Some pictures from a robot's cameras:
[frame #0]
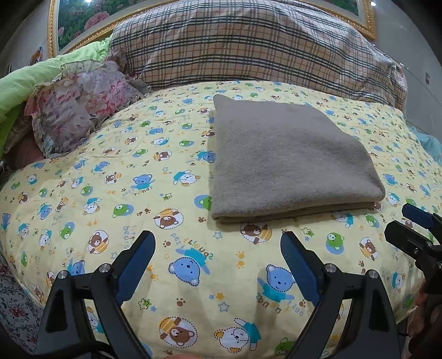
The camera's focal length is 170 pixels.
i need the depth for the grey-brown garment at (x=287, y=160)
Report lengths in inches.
7.0 in

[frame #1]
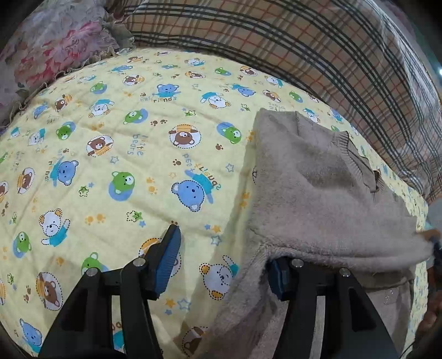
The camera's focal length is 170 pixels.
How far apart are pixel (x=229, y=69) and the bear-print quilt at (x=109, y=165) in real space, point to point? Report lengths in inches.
9.6 in

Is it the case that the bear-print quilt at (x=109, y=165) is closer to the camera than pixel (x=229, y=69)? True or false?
True

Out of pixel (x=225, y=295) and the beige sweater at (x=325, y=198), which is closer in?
Pixel (x=225, y=295)

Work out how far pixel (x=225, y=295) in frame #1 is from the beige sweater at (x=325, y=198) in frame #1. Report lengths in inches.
4.8 in

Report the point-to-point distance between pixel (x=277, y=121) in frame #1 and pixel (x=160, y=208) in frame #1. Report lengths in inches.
6.1 in

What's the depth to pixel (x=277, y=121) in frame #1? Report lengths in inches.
7.1 in

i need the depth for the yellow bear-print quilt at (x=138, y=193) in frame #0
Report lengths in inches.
8.2 in

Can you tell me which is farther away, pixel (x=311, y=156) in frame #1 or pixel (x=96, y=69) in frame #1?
Pixel (x=96, y=69) in frame #1

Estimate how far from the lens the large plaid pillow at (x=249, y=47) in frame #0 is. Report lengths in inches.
16.9 in

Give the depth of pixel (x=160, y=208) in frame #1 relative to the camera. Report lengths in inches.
4.9 in

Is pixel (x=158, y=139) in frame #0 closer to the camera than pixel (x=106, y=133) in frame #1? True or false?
False

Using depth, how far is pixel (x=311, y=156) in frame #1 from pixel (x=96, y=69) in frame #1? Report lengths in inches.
13.9 in

